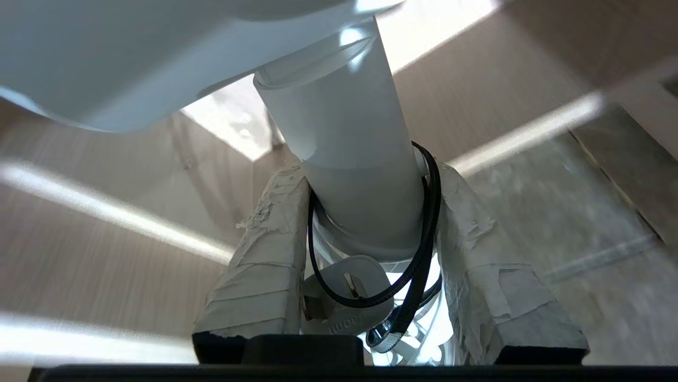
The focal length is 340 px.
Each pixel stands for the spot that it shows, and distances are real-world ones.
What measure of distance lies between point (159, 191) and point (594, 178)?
0.336 meters

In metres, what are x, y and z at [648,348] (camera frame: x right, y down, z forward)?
(0.206, 0.102, 0.221)

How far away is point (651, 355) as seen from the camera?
0.219 metres

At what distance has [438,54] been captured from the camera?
9.78 inches

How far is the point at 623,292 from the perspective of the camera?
0.238 metres

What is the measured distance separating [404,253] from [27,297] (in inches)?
7.36

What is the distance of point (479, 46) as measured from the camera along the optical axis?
0.232 metres

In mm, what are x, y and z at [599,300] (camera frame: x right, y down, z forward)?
(191, 77, 244)

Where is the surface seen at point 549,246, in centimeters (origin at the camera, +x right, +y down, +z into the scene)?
(17.2, 4.3, 27.3)

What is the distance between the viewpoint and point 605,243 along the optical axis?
0.254 m

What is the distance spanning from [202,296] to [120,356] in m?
0.063

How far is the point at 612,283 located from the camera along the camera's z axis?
9.58 inches

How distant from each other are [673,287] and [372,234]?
9.57 inches

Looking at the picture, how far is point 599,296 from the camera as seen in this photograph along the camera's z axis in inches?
9.62

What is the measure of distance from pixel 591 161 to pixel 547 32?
0.134m

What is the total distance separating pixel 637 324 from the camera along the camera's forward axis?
0.748 ft

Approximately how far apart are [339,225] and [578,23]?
195 mm

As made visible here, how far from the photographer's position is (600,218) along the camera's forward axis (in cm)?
26.1

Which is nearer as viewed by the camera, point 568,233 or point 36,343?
point 36,343
